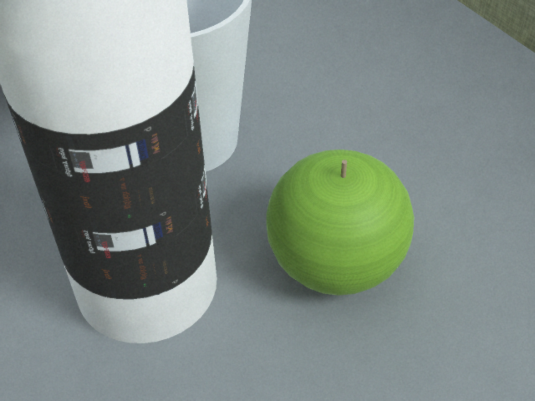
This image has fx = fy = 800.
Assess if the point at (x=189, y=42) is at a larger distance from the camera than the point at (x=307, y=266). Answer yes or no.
no
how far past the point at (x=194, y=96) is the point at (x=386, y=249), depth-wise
approx. 6.0 cm
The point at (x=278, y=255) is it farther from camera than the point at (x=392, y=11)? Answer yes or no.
no
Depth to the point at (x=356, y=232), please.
approx. 37.9 cm
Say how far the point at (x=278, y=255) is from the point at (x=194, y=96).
approx. 11.0 cm
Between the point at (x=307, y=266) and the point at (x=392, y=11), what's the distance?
approx. 27.4 cm
